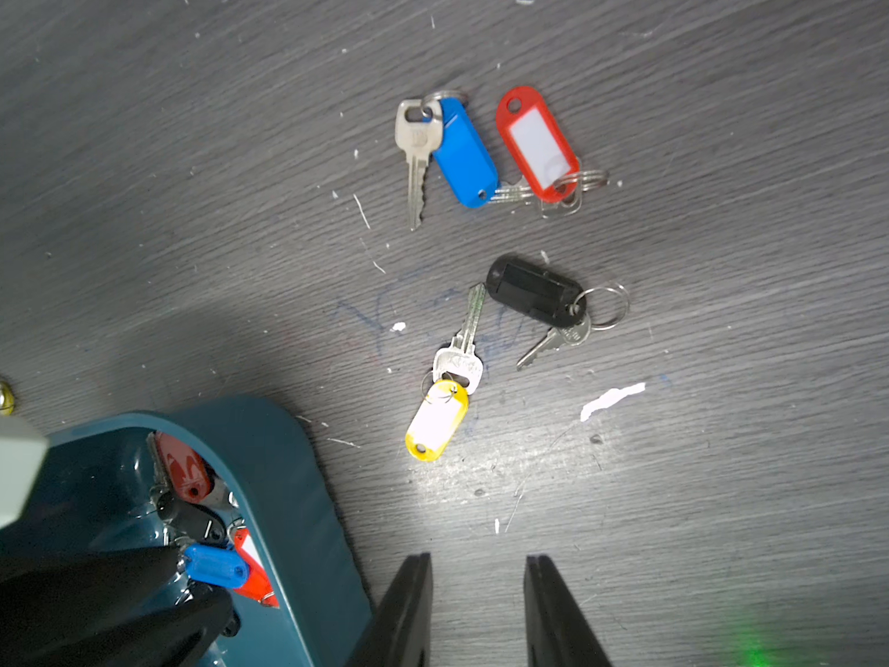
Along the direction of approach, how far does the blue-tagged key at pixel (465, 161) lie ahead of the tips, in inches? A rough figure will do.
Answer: 5 inches along the approach axis.
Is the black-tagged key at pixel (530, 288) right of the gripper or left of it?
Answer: I'd say right.
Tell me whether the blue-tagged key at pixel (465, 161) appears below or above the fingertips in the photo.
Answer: The blue-tagged key at pixel (465, 161) appears above the fingertips in the photo.
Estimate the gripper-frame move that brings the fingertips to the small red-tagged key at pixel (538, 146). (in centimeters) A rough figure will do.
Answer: The fingertips will meet the small red-tagged key at pixel (538, 146) after a gripper-frame move of 2 centimeters to the right, 9 centimeters up and 13 centimeters forward.
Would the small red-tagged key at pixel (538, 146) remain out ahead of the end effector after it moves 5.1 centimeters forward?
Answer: yep
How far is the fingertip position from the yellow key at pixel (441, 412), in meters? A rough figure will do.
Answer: Something like 0.12 meters.
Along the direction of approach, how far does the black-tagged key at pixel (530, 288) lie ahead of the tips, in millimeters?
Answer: 114 millimeters more.
